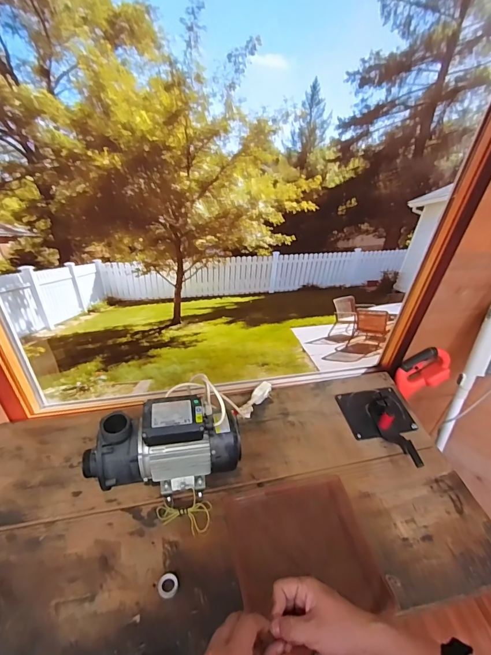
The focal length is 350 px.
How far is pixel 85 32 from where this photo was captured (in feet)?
1.664

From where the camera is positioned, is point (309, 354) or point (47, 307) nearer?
point (47, 307)

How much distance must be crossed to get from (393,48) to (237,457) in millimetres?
816

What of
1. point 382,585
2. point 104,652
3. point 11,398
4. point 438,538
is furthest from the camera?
point 11,398

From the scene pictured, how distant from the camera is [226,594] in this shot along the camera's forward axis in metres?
0.695

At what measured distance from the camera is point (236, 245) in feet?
2.551

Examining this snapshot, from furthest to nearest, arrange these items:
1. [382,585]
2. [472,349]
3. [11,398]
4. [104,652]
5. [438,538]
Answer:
[472,349]
[11,398]
[438,538]
[382,585]
[104,652]

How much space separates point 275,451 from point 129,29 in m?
0.910

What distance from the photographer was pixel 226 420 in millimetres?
770

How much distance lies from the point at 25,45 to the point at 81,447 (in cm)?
82.6

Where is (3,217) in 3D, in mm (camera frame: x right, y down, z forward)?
(-437, -198, 640)

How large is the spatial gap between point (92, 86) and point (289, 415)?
34.27 inches

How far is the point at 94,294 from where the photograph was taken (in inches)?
30.67

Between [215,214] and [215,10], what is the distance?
0.309 m

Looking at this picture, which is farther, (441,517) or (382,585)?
(441,517)

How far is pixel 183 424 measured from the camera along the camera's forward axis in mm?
702

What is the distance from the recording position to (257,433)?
982 mm

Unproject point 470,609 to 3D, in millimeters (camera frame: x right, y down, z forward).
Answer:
(824, 1032, 1300)

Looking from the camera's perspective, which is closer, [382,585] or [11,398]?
[382,585]

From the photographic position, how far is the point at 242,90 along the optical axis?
0.594m

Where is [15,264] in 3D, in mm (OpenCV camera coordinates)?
(-452, -125, 699)

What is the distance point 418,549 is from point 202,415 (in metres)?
0.551

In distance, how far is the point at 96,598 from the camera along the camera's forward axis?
680 mm
